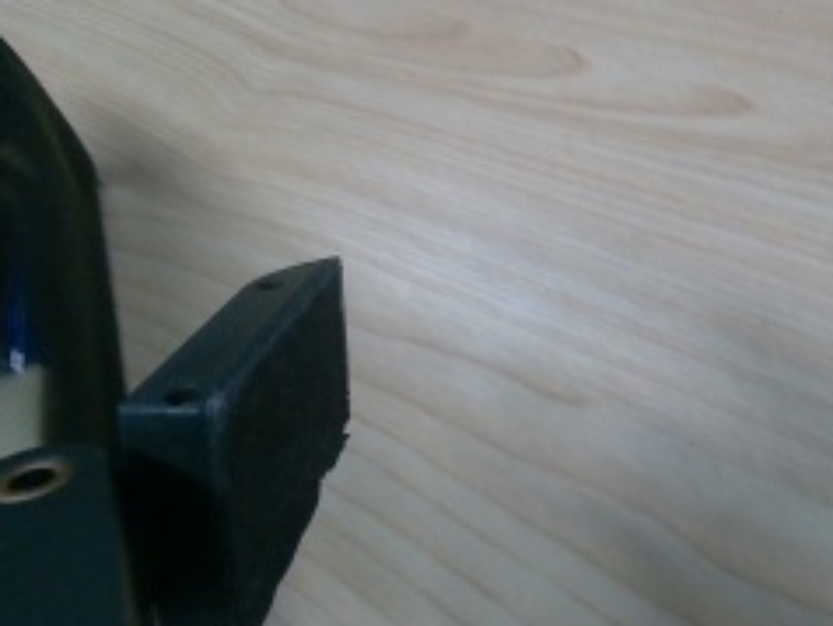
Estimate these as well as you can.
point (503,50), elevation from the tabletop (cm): 0.0
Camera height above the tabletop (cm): 15.3
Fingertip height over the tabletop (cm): 5.4
